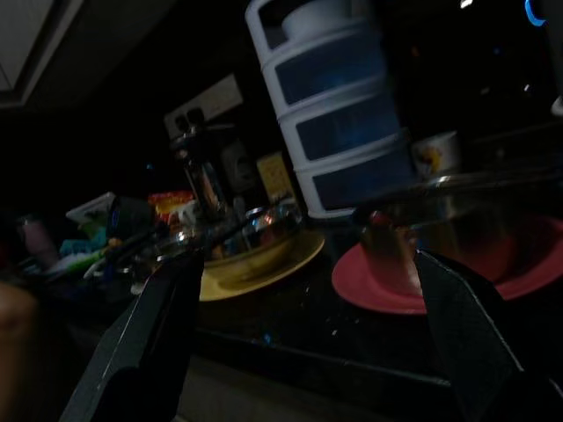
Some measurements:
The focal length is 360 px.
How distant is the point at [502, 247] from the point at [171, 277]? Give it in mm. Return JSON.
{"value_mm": 258}

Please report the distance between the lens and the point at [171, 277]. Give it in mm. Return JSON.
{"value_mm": 84}

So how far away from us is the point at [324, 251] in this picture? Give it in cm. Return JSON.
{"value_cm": 48}

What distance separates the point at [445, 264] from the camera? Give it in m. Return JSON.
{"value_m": 0.09}

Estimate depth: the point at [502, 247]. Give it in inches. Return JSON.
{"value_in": 10}

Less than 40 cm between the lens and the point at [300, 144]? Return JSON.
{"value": false}

